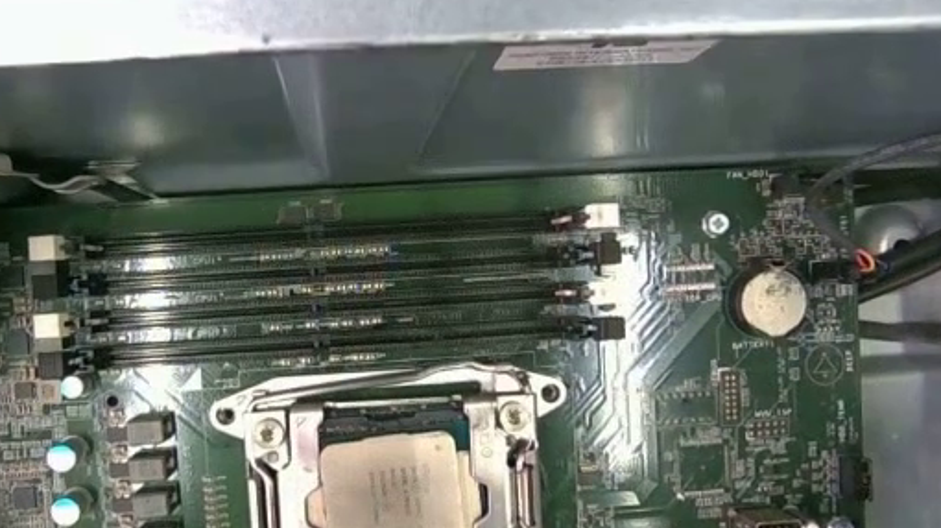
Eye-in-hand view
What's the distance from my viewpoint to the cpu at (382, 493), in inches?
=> about 8.1 in
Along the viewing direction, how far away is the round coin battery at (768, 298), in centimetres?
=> about 21.3 cm
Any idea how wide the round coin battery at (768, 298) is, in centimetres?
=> about 2.3 cm
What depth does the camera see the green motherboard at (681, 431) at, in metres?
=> about 0.219 m
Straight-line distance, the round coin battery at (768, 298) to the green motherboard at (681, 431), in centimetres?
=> about 4.6 cm
